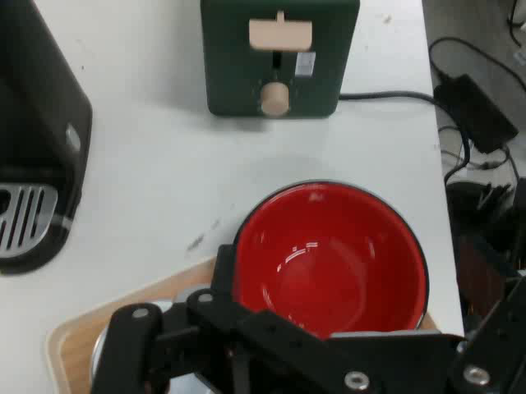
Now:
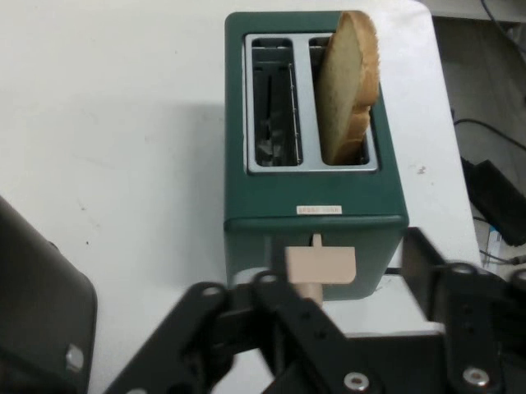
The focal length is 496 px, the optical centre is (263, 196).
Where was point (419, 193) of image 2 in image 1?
[384, 38]
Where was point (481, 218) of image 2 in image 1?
[453, 127]
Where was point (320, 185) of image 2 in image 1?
out of view
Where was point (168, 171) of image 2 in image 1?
[155, 14]
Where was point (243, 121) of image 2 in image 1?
out of view
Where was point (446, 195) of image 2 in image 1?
[408, 41]
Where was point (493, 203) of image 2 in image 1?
[468, 112]
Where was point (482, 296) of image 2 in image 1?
on the gripper
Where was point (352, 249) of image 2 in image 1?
[310, 23]
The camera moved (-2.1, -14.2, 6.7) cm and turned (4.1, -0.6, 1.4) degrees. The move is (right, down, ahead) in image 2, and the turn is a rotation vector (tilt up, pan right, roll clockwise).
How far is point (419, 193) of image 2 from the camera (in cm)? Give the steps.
Same point in image 1: (384, 38)
Lens distortion: small
With the camera's turn undone = (384, 38) rotated by (-4.1, 0.6, -1.4) degrees = (384, 73)
Disparity in y = 73 - 193 = -120 px
Pixels from centre = 73 - 196 = -123 px
Depth = (focal length * move down - pixels from centre * move ahead) / disparity = (496 * (-14.2) - (-123) * 6.7) / (-120) = (-7043.2 - (-824.1)) / (-120) = -6219.1 / (-120) = 51.8 cm
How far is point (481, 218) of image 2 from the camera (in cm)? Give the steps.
Same point in image 1: (453, 127)
Lens distortion: small
With the camera's turn undone = (453, 127) rotated by (-4.1, 0.6, -1.4) degrees = (456, 158)
Disparity in y = 158 - 218 = -60 px
Pixels from centre = 158 - 196 = -38 px
Depth = (focal length * move down - pixels from centre * move ahead) / disparity = (496 * (-14.2) - (-38) * 6.7) / (-60) = (-7043.2 - (-254.6)) / (-60) = -6788.6 / (-60) = 113.1 cm
